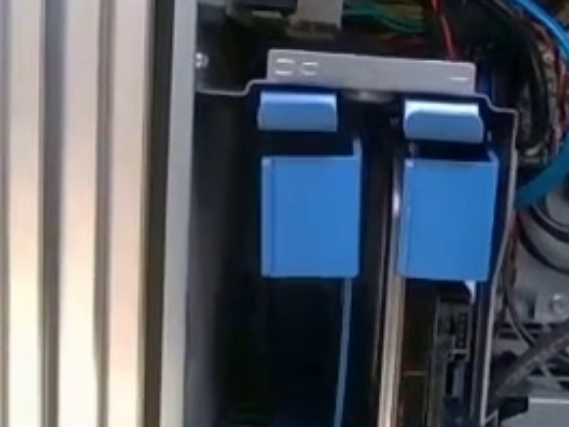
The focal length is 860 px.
Next: pixel (147, 149) or the grey metal drive cage @ (371, 67), which is closer to the camera?
Answer: The grey metal drive cage @ (371, 67)
Next: pixel (126, 182) or pixel (317, 227), which is closer to the camera?
Answer: Pixel (317, 227)
Next: pixel (529, 145) or pixel (197, 130), which is closer to the camera?
Answer: Pixel (197, 130)
